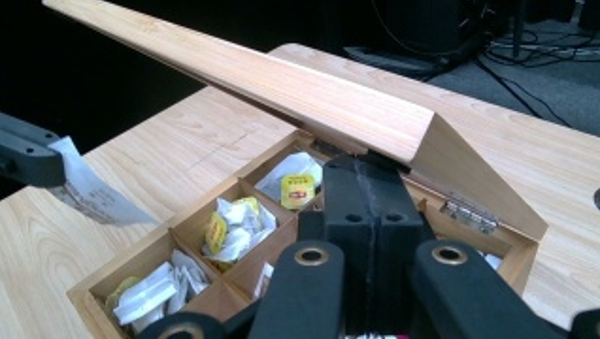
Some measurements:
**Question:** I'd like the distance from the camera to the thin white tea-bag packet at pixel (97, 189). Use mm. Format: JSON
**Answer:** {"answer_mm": 205}

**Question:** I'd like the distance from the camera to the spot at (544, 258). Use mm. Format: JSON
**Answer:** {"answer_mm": 329}

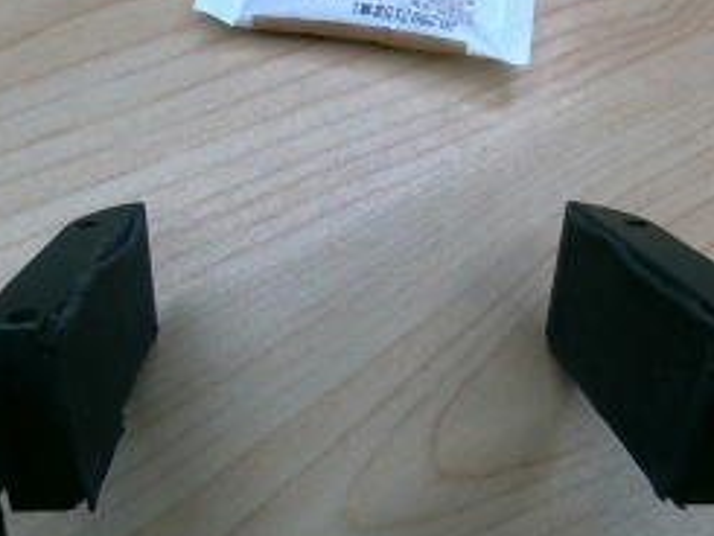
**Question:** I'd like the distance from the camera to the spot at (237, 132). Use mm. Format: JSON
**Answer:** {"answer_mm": 121}

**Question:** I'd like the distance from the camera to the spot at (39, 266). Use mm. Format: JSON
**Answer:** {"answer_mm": 72}

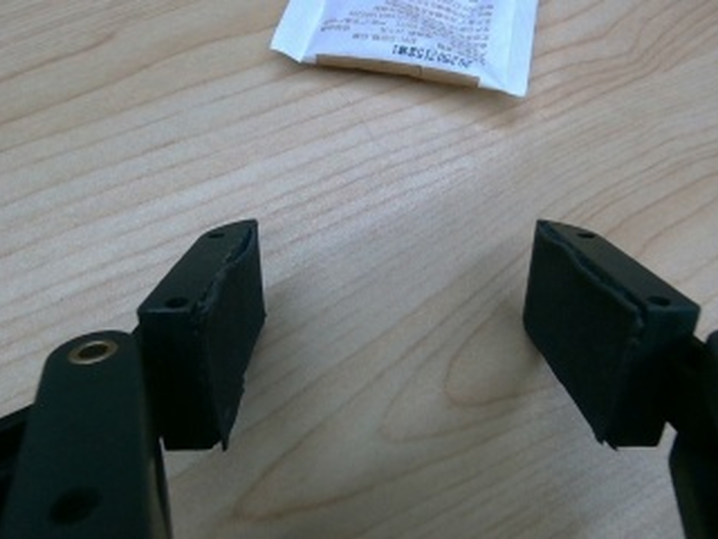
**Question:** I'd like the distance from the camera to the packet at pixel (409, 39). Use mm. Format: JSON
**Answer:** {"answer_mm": 128}

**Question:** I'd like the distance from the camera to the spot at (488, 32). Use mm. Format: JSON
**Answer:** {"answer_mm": 132}

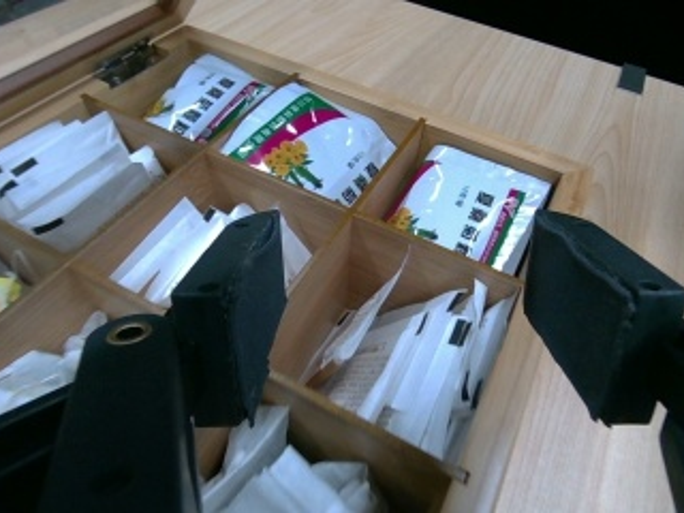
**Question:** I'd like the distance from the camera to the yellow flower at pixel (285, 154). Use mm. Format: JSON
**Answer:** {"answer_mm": 207}

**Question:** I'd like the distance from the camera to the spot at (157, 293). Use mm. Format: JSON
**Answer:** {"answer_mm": 175}

